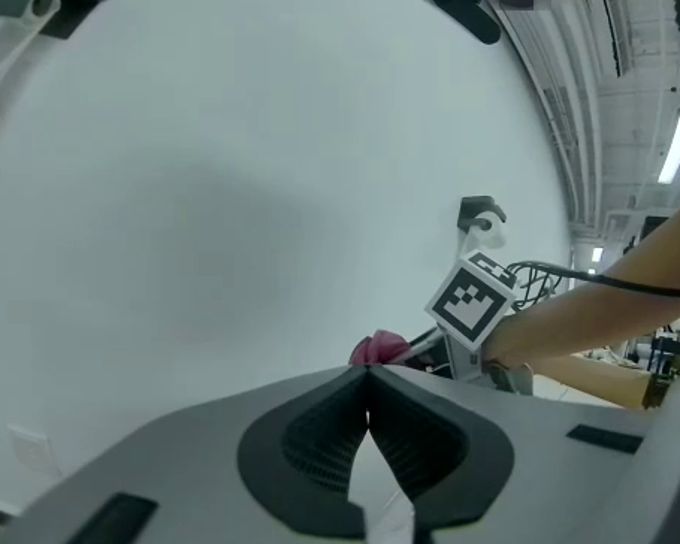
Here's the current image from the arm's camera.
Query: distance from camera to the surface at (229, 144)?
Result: ~288 mm
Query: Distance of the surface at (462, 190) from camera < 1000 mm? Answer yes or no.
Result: yes
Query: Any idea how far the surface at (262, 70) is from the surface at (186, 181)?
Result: ~220 mm
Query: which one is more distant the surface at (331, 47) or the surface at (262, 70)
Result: the surface at (331, 47)
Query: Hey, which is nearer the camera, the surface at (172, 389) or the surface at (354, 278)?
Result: the surface at (172, 389)
